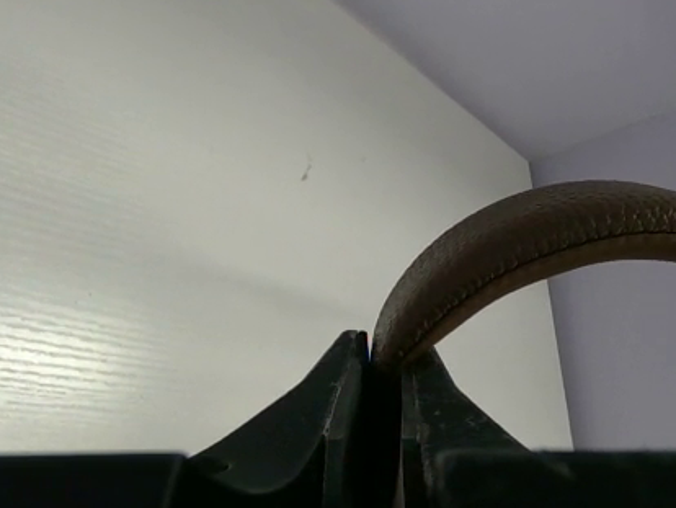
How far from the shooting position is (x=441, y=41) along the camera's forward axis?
25.57 inches

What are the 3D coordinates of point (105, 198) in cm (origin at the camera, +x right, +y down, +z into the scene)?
(-12.0, -2.8, 34.7)

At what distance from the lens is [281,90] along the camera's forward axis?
48.6 cm

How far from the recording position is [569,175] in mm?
837

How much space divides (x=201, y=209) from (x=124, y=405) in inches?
4.96

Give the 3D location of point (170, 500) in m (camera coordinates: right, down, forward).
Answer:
(-0.010, 0.014, 0.038)

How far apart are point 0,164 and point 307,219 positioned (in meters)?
0.206

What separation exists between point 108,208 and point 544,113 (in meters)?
0.585

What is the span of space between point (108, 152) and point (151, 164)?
2.6cm

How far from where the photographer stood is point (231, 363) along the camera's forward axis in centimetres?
37.8

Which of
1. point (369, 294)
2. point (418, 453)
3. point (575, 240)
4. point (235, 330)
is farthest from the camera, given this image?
point (369, 294)

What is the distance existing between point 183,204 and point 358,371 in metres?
0.288

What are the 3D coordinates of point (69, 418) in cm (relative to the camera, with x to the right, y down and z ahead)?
(-12.0, 7.5, 29.9)

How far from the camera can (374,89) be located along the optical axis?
1.950 feet

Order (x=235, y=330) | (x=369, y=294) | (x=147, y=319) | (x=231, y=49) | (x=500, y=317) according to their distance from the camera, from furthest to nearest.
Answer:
(x=500, y=317) → (x=369, y=294) → (x=231, y=49) → (x=235, y=330) → (x=147, y=319)

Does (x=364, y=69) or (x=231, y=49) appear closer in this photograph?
(x=231, y=49)

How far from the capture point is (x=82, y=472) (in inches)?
1.40

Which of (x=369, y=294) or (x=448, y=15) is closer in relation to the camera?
(x=369, y=294)

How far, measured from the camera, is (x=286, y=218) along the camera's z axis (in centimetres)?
45.1

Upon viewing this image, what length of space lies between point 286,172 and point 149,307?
15.9cm

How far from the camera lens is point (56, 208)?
324 millimetres

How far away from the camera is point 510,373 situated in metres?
0.650

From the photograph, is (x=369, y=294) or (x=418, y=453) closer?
(x=418, y=453)
